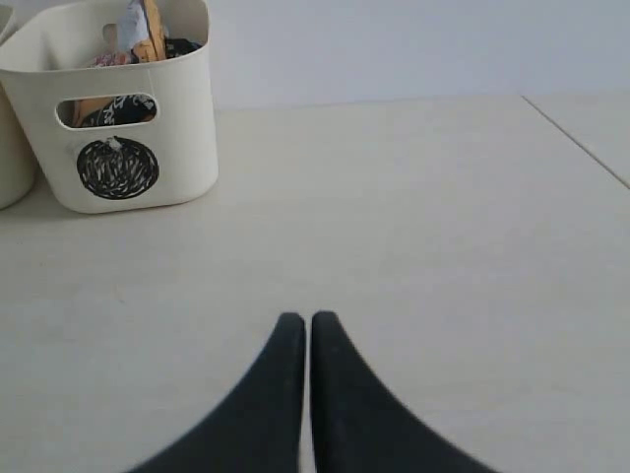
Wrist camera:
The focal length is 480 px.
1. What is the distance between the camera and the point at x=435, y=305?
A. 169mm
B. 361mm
B
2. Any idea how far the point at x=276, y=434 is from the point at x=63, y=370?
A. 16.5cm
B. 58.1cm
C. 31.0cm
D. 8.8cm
C
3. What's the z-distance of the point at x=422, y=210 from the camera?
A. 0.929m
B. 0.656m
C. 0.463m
C
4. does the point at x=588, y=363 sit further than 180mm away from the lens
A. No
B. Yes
B
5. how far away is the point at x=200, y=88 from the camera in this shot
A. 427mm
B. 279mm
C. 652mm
A
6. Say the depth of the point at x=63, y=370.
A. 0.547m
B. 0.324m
B
